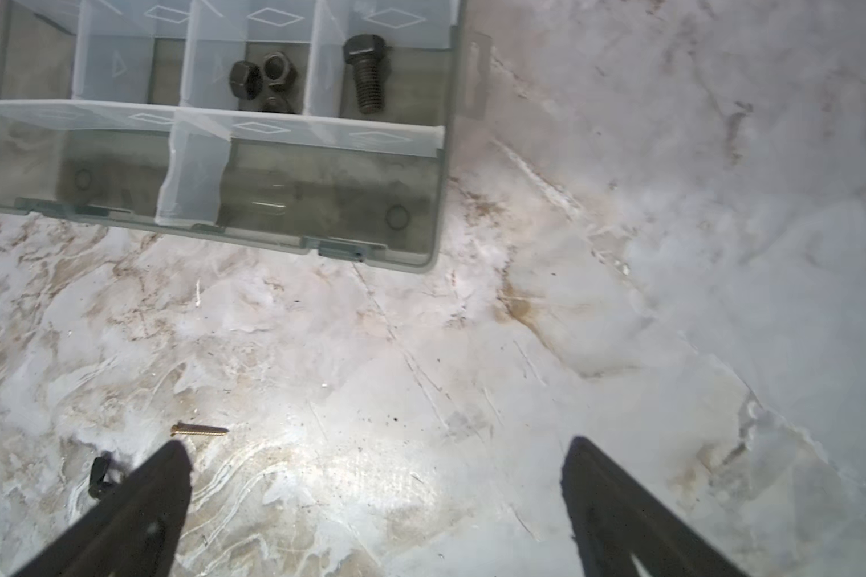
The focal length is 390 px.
Operator: Which side of the tiny brass wood screw located at 189,430, left or right from the camera's view, is nearer to the black screw located at 364,50 for a hand to reach in?
Robot: right
Operator: Which direction, as seen by the camera, would carry the black screw located at 364,50 away from the tiny brass wood screw located at 189,430 rather than toward it: left or right?
Robot: right
Operator: Would a rule saying the gripper must be to the left of the black nut located at 246,83, in the camera's view, be satisfied?
Robot: no
